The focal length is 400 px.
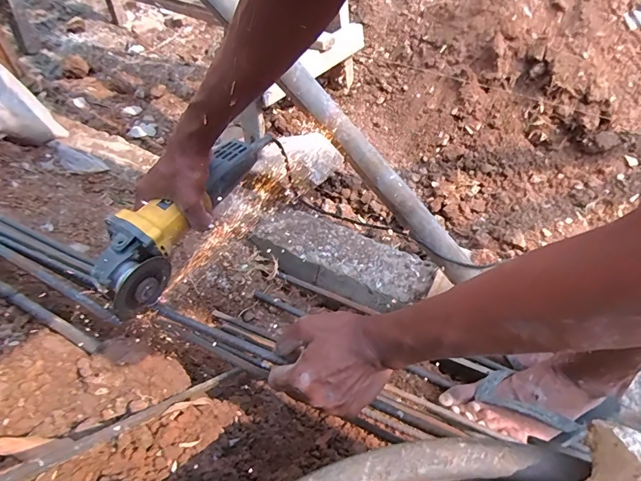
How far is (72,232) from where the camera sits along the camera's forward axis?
804mm

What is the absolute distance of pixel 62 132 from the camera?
126.0 centimetres

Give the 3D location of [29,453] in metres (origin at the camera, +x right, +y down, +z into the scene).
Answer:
(-0.242, 0.177, 0.334)

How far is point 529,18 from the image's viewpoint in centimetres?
120.4

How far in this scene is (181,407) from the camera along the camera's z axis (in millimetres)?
405

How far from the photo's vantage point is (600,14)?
1.23 m

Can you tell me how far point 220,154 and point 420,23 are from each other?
107.5 centimetres

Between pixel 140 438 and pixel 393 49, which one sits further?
pixel 393 49

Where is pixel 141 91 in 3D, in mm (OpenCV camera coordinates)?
(-658, -547, 1482)

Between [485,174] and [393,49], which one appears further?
[393,49]

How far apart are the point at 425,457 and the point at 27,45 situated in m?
2.15

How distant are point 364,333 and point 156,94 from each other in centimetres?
141.9

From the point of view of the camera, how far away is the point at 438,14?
128.7 centimetres

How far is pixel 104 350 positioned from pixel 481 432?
1.551ft

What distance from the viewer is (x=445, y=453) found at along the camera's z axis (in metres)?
0.27

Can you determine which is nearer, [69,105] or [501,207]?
[501,207]

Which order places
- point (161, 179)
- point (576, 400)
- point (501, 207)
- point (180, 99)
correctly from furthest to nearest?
point (180, 99), point (501, 207), point (576, 400), point (161, 179)

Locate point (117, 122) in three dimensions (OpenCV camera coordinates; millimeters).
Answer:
(-684, -398, 1363)

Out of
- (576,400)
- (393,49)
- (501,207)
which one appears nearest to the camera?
(576,400)

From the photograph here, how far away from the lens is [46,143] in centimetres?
122.1

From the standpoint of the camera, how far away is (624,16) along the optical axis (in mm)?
1246

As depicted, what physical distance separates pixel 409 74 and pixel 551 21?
442 mm

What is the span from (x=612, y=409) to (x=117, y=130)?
57.64 inches
